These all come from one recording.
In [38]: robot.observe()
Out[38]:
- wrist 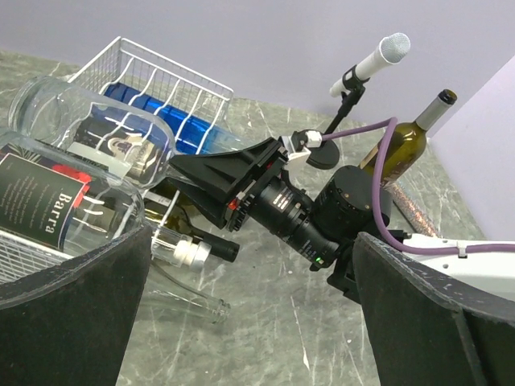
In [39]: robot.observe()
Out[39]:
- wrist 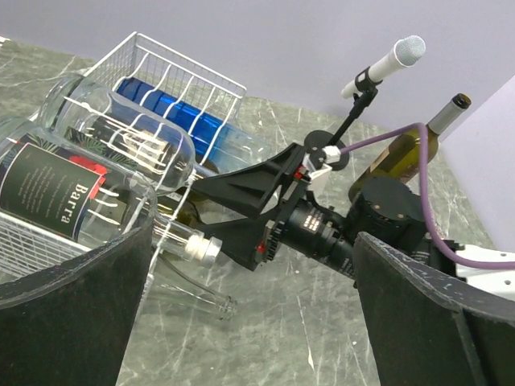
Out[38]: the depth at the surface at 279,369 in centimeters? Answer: Somewhere near 48.3 cm.
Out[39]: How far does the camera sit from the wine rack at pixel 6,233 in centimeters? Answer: Around 34.1 cm.
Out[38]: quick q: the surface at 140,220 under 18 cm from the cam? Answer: No
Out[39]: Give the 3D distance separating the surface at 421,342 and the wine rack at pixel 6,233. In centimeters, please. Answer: I'd say 38.2 cm.
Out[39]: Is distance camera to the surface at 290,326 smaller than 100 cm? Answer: Yes
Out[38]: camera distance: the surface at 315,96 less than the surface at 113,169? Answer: No
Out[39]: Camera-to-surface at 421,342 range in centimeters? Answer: The camera is 9.1 cm from the surface at 421,342.
